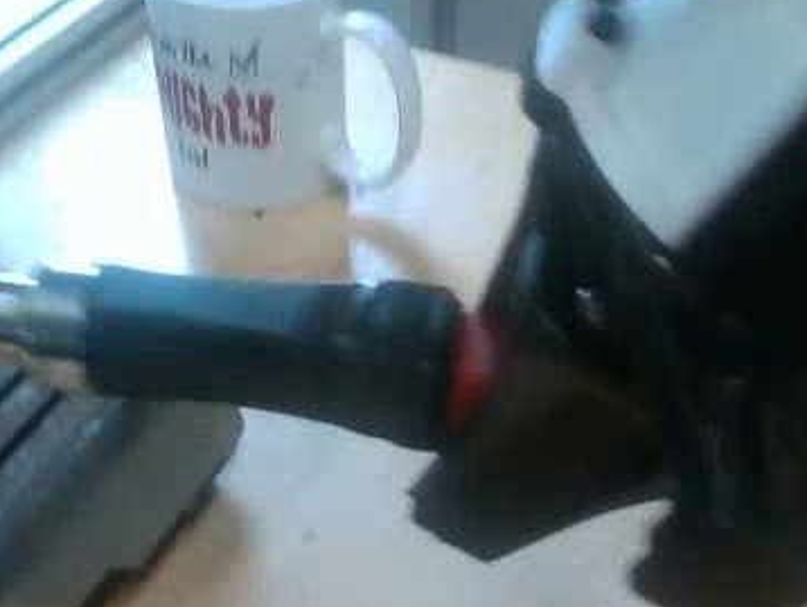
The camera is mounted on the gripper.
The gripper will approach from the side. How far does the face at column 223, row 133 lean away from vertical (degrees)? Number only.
3
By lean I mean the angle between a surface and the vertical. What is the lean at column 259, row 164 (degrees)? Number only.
2
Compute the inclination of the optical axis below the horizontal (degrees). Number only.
38
